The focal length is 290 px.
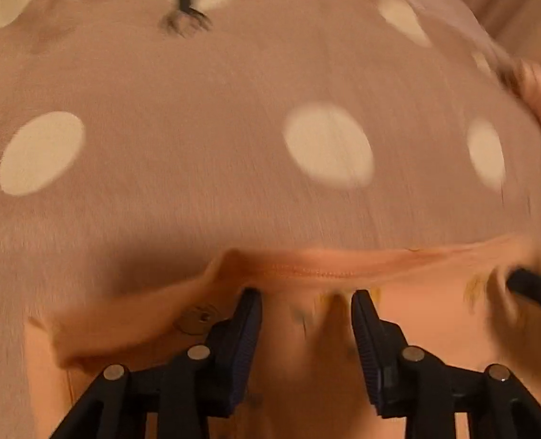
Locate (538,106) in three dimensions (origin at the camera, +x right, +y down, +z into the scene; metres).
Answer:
(0.360, -0.163, 0.250)

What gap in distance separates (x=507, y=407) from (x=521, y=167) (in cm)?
34.6

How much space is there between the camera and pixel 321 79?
0.649 ft

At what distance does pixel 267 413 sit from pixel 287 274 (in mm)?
62

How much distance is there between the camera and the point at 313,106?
196mm

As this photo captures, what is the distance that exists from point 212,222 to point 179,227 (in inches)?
0.66

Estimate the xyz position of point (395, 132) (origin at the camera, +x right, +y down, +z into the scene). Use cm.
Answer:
(9.8, -7.0, 21.1)

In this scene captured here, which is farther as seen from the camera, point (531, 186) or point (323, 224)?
point (531, 186)

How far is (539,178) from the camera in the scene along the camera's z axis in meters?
0.27

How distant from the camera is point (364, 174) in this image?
188mm

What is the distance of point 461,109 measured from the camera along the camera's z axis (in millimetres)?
236

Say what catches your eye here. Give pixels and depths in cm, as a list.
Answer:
- small peach garment (319, 389): 10.6 cm

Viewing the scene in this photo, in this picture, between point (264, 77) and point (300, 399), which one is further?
point (264, 77)

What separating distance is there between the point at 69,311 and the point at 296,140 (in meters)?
0.16

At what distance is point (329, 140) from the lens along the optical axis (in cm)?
19.2

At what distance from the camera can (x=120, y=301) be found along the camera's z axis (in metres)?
0.11

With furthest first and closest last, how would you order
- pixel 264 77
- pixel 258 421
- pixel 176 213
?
1. pixel 264 77
2. pixel 176 213
3. pixel 258 421

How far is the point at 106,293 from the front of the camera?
4.56 inches
